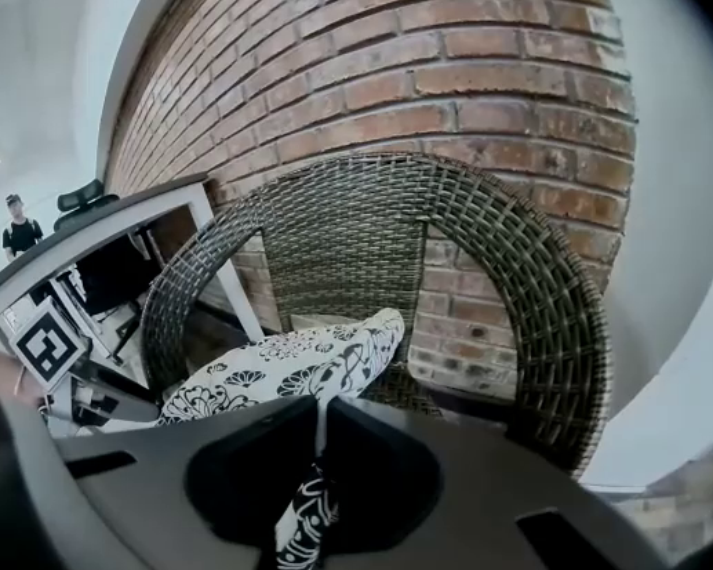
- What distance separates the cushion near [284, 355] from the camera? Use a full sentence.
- The distance from the camera to the cushion near [284, 355] comes out to 34.9 centimetres.
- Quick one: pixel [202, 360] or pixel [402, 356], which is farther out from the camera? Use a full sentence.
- Looking at pixel [402, 356] and pixel [202, 360], the one further back is pixel [202, 360].
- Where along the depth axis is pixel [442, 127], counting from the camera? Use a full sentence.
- The camera sees pixel [442, 127] at a depth of 28.1 centimetres.
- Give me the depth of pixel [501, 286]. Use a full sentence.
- Measured from the camera, pixel [501, 286] is 18.0 centimetres away.
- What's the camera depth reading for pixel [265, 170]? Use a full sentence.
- In camera coordinates, pixel [265, 170] has a depth of 45.2 centimetres.
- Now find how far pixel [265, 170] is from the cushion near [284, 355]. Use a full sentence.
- The segment joining the cushion near [284, 355] and pixel [265, 170] has a length of 44.0 centimetres.
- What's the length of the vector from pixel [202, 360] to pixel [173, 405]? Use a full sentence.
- A string stretched from pixel [202, 360] to pixel [173, 405] would measure 82.8 centimetres.
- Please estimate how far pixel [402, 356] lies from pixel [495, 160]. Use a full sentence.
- In the real scene, pixel [402, 356] and pixel [495, 160] are separated by 34.4 centimetres, point to point.
